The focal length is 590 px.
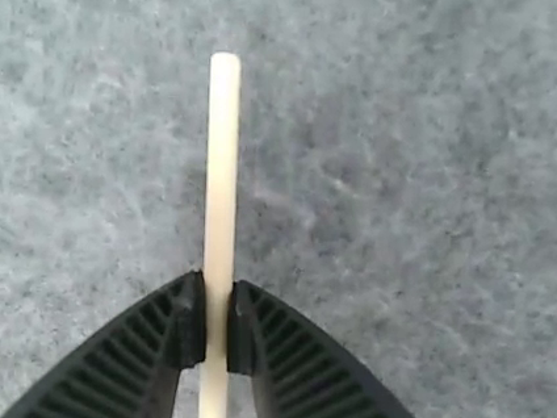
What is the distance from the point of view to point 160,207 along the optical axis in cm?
14.7

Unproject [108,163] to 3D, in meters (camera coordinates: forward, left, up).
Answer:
(0.150, 0.043, 0.012)

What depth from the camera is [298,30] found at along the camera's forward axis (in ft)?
0.457

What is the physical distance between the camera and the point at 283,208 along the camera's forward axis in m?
0.141

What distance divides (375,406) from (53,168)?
103 mm

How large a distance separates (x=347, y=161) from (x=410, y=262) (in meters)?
0.027

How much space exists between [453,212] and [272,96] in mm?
49

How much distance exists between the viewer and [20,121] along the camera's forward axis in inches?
6.07

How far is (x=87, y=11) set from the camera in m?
0.151

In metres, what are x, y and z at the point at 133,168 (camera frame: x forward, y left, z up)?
(0.148, 0.037, 0.010)

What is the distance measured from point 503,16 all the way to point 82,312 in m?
0.123

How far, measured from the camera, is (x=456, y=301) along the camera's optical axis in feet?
0.440

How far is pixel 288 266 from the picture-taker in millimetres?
142

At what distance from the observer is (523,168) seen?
131 millimetres
